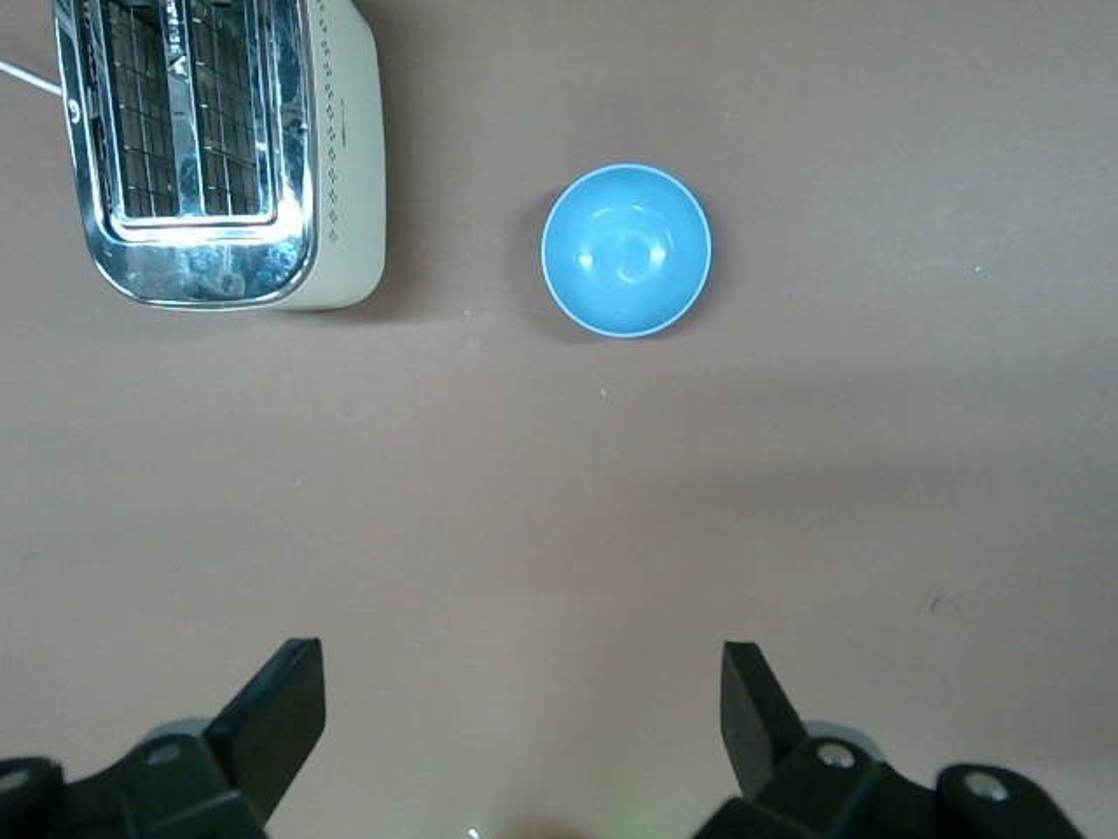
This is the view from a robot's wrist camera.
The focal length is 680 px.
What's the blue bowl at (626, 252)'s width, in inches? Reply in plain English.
The real-world width of the blue bowl at (626, 252) is close to 5.5 inches.
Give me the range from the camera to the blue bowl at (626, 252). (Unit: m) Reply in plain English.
The range from the camera to the blue bowl at (626, 252) is 0.572 meters.
